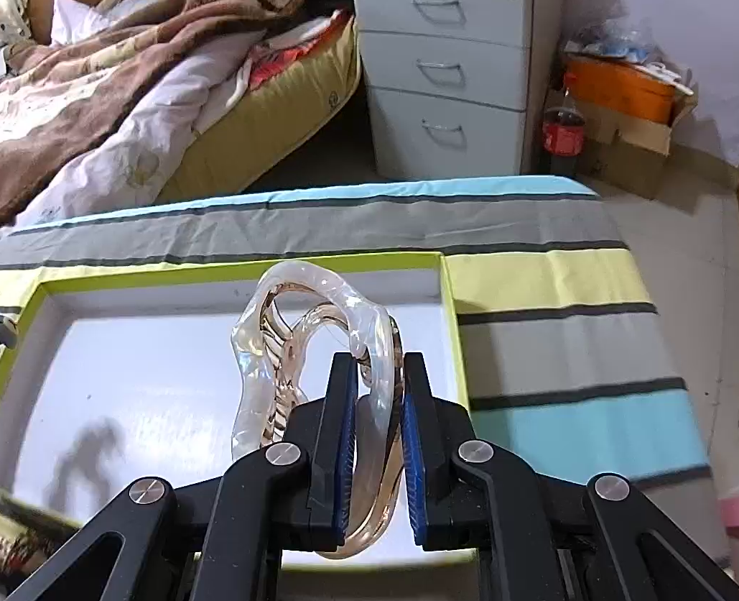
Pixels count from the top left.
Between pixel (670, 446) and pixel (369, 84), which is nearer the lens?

Going with pixel (670, 446).

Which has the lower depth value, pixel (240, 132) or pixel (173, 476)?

Pixel (173, 476) is nearer the lens.

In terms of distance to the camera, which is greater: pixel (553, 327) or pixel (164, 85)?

Pixel (164, 85), it's more distant.

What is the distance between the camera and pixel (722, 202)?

About 0.959 m.

